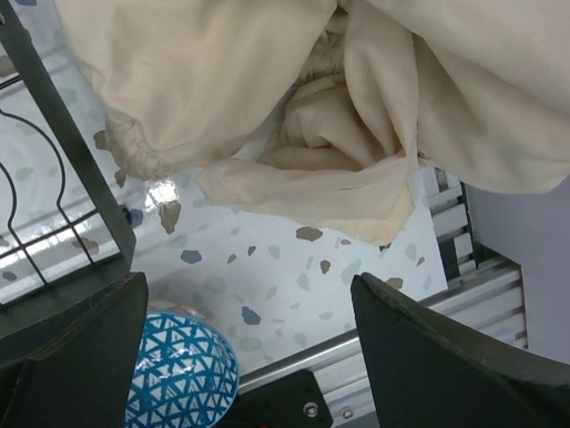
- Current distance from fingertips to the blue-white patterned bowl @ 184,380? Use a full sentence.
- The blue-white patterned bowl @ 184,380 is located 237 mm from the end effector's fingertips.
- Project the fingertip-to-beige cloth @ 466,52 vector onto the approach axis: how long is it? Use a full sentence.
- The approach depth from the fingertips to the beige cloth @ 466,52 is about 72 mm.
- How much lateral travel brings the tool tip in line with the beige cloth @ 466,52? Use a full sentence.
- Measured left/right from the fingertips, the beige cloth @ 466,52 sits 82 mm right.
